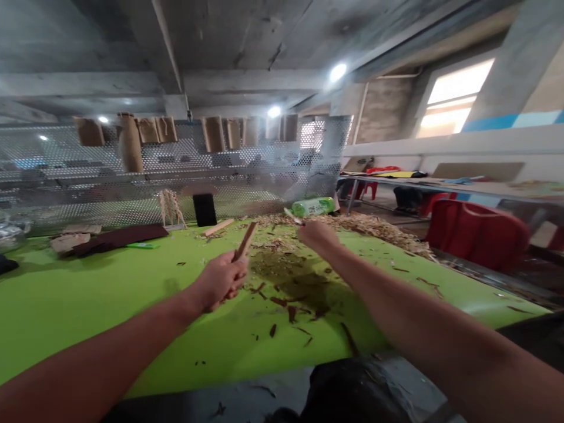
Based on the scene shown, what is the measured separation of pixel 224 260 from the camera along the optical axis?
306mm

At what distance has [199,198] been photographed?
678 mm

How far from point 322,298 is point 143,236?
1.893 feet

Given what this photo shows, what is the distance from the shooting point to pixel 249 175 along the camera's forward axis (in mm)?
4948

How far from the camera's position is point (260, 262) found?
480 millimetres

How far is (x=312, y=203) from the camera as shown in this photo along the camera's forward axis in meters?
0.842

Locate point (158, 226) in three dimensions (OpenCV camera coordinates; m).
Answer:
(-0.455, 0.075, 0.599)

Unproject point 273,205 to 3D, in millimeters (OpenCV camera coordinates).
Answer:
(-49, -39, 994)

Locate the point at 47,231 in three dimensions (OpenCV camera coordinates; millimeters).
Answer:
(-880, 101, 482)

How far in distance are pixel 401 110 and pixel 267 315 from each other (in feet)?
23.849

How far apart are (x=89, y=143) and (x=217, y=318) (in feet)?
2.367

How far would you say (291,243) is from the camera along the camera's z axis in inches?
23.48

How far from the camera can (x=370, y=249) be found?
24.03 inches

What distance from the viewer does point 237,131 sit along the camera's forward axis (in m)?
0.657

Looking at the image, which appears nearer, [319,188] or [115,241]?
[115,241]

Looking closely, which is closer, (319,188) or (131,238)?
(131,238)

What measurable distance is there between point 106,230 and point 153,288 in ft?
1.728

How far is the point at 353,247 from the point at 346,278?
255 mm

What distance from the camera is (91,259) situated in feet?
1.340

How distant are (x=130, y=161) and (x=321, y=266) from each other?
0.676 meters
